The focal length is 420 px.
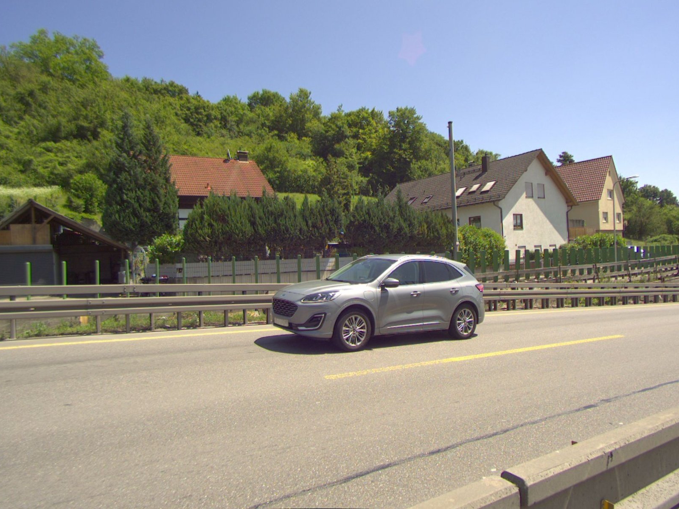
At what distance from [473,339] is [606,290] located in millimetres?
13448

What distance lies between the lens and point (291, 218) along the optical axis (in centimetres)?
2014

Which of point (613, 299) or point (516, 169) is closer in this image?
point (613, 299)

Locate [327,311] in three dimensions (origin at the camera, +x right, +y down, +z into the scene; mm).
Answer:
(-227, 1021, 7681)

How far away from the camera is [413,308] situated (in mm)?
7725

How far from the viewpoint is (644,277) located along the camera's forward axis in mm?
22236

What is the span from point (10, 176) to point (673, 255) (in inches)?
2086

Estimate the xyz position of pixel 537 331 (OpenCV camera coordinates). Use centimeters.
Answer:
(427, 161, 914)

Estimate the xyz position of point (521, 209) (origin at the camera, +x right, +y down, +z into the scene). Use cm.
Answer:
(1614, -387, 3779)

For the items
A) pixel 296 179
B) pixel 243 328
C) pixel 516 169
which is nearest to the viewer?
pixel 243 328

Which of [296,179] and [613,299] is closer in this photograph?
[613,299]

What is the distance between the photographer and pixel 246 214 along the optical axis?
753 inches

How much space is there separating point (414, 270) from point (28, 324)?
8329 mm

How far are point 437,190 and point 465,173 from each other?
321 centimetres

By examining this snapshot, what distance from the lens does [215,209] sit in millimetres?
18367

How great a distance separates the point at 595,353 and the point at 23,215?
2612 centimetres

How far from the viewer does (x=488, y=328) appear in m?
8.86

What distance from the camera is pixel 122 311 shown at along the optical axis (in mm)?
7961

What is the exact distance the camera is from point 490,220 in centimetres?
3591

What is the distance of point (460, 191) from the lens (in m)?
39.3

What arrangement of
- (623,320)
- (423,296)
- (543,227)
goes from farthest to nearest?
(543,227) → (623,320) → (423,296)

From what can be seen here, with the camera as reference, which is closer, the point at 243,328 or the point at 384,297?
the point at 384,297

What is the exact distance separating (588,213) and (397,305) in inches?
2036
